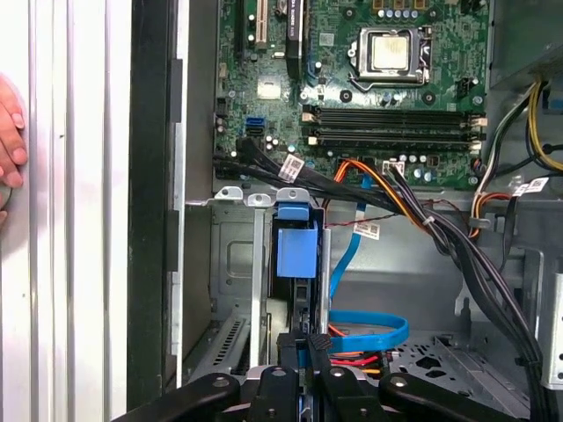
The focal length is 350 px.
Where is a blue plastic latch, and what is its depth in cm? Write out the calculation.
Pixel: (296, 242)
Endpoints: (296, 276), (298, 228)
Apparent size = sqrt((298 - 296)^2 + (276 - 228)^2) = 48 px
Actual size ≈ 2.6 cm
Distance from the camera = focal length * actual size / apparent size = 350 * 2.6 / 48 = 19.0 cm
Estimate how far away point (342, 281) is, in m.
0.346
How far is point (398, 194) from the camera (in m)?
0.268
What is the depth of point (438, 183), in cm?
32.0
